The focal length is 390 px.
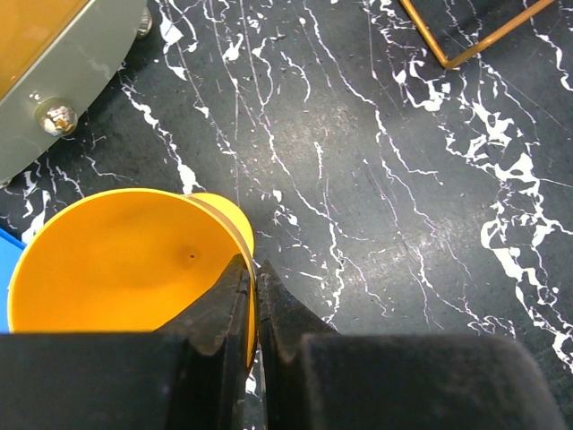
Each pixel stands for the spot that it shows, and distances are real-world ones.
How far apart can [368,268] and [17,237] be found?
0.272 meters

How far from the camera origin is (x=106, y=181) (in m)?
0.285

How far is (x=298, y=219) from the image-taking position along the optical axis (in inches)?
11.56

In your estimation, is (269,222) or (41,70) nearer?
(41,70)

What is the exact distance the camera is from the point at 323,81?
0.943ft

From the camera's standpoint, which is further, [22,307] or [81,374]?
[22,307]

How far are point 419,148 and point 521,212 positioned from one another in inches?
3.60

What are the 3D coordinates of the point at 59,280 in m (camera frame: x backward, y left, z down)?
(-0.142, 0.087, 0.025)

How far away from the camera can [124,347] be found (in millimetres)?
32

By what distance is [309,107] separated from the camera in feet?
0.946

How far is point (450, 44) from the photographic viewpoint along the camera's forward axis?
290mm

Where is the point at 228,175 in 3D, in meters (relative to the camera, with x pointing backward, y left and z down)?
(-0.289, 0.044, -0.030)

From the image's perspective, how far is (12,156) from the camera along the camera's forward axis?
0.753 ft

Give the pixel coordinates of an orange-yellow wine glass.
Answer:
(124, 264)

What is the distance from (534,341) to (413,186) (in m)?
0.154

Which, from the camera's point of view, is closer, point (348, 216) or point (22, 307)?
point (22, 307)

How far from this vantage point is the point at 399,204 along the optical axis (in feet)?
0.972

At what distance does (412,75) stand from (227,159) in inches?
5.86
